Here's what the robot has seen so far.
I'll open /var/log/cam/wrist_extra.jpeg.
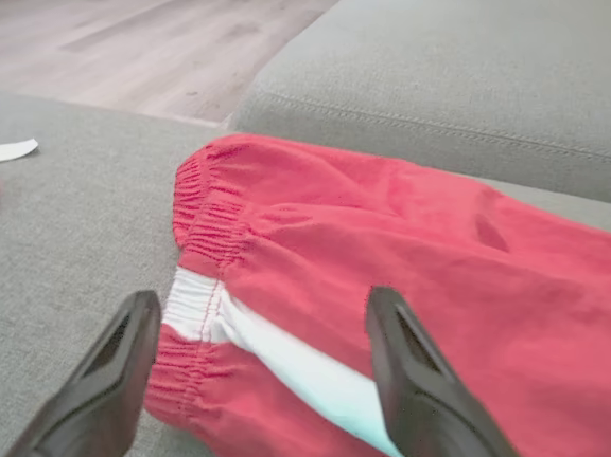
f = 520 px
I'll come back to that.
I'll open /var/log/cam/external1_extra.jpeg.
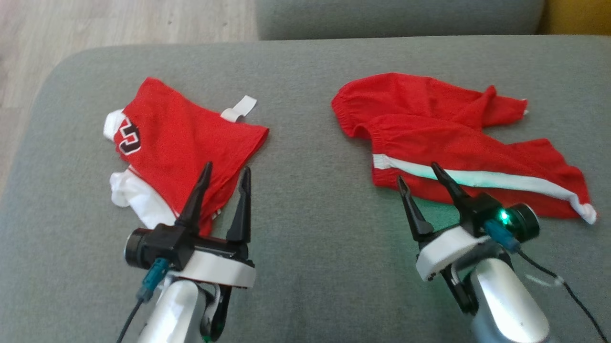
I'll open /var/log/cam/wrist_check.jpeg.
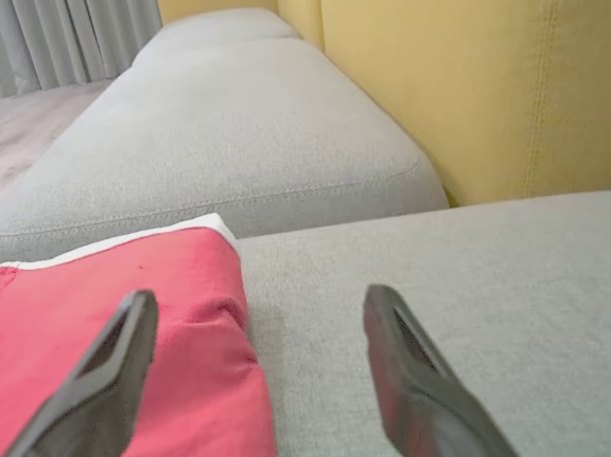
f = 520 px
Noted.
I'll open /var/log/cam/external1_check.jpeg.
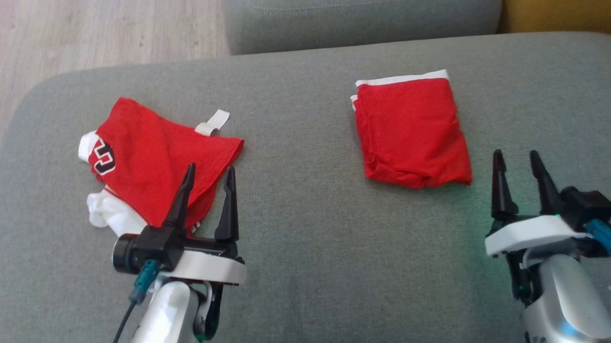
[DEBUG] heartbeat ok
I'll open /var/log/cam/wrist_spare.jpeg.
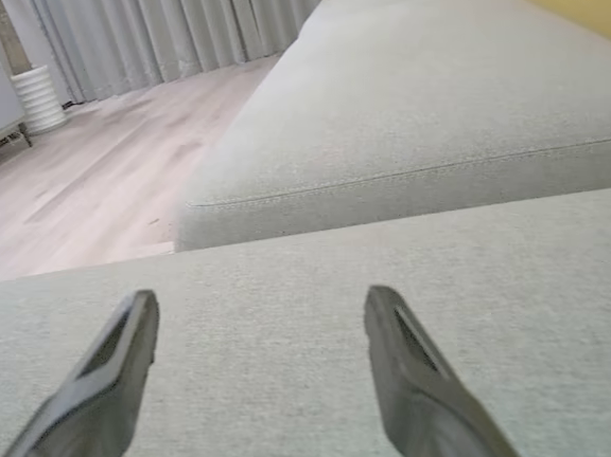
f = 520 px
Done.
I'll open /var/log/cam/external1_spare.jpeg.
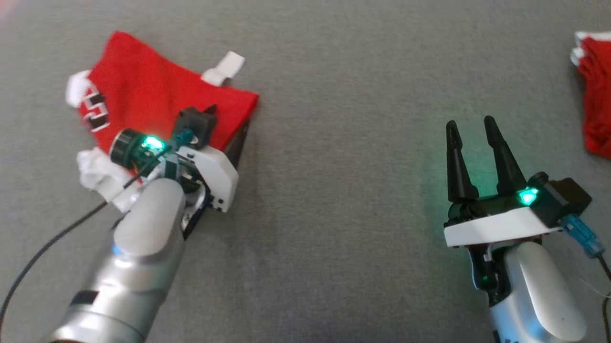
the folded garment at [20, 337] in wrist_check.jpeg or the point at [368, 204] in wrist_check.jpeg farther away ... The point at [368, 204] in wrist_check.jpeg
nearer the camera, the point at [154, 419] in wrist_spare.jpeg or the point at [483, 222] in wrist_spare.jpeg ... The point at [154, 419] in wrist_spare.jpeg
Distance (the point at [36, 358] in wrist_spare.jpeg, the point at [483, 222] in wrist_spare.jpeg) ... 26 cm
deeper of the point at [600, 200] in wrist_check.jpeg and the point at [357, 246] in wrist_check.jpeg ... The point at [600, 200] in wrist_check.jpeg
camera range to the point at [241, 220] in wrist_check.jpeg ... 56 cm
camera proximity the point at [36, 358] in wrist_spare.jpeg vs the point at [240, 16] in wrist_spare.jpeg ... The point at [36, 358] in wrist_spare.jpeg
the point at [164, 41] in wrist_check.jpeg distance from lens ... 182 cm
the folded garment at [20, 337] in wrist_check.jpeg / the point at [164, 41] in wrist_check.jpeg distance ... 179 cm
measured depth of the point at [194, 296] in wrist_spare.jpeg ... 30 cm
